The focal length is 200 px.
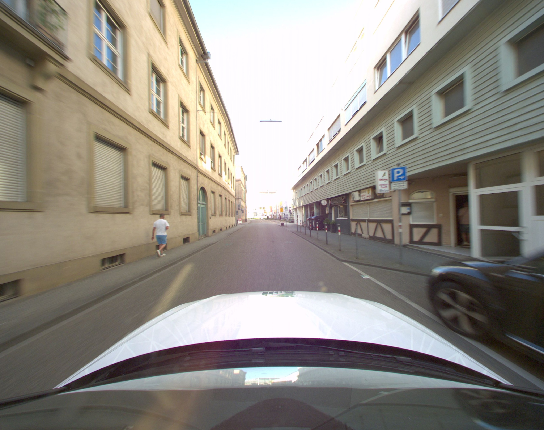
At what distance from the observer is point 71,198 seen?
16.3ft

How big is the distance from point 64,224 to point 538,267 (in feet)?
26.5

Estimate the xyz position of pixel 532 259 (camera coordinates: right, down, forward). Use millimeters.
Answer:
(2612, 463, 2074)

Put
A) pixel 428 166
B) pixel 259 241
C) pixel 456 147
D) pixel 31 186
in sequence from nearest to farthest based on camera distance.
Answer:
1. pixel 31 186
2. pixel 456 147
3. pixel 428 166
4. pixel 259 241

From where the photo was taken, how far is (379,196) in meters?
10.6

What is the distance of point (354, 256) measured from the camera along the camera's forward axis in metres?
7.40

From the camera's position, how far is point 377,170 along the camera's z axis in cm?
1011

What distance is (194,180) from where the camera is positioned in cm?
1347

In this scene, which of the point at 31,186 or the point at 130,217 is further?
the point at 130,217

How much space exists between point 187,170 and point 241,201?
3625cm

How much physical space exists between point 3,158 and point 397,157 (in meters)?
11.5

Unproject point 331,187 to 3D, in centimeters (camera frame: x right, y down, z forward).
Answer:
(460, -216, 1685)

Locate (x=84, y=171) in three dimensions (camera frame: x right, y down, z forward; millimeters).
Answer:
(-5016, -1098, 5338)

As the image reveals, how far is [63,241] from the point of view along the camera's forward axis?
4.80 m

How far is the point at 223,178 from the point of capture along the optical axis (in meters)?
23.2

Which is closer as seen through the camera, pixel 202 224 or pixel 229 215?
pixel 202 224

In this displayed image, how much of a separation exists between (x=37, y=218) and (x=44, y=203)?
329 mm

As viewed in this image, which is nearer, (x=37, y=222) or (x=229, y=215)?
(x=37, y=222)

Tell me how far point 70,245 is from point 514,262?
7940 mm

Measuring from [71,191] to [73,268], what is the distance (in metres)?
1.87

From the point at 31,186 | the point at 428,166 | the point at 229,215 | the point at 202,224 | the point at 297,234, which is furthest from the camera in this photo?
the point at 229,215

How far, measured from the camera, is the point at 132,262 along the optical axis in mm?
7153

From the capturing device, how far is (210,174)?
17.8 meters
